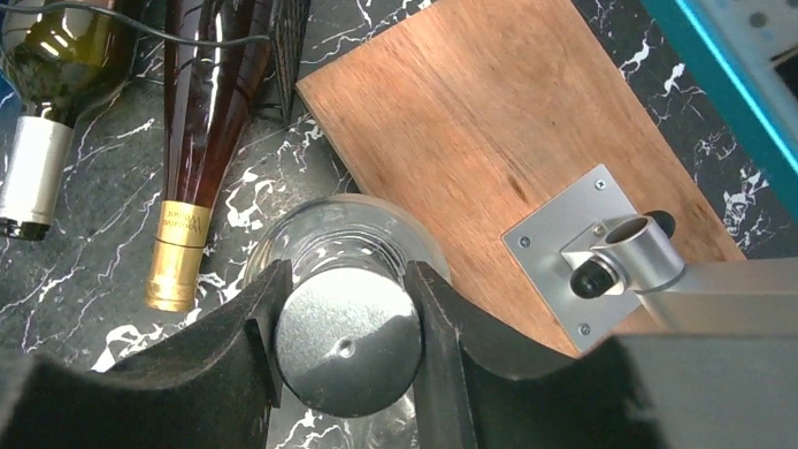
Query: Fingertips to the wine bottle at 221,1, what's the distance?
a) 18.2 in
b) 8.5 in
Result: b
